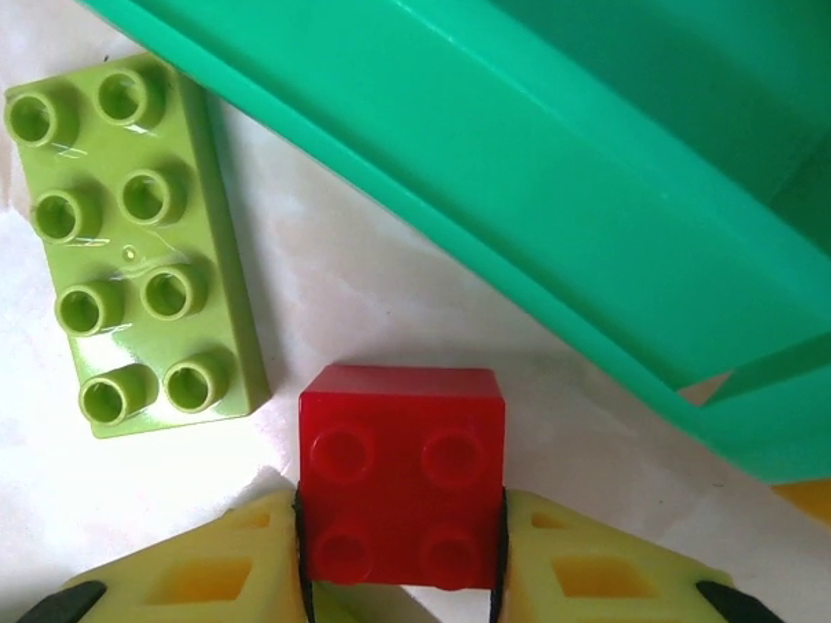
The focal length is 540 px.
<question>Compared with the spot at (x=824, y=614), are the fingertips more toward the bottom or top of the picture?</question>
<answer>top</answer>
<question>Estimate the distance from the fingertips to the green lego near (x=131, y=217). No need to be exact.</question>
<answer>about 7 centimetres</answer>
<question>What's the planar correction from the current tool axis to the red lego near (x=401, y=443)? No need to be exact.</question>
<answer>left 0 centimetres; up 2 centimetres</answer>
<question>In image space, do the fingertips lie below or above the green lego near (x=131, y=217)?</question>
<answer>below</answer>
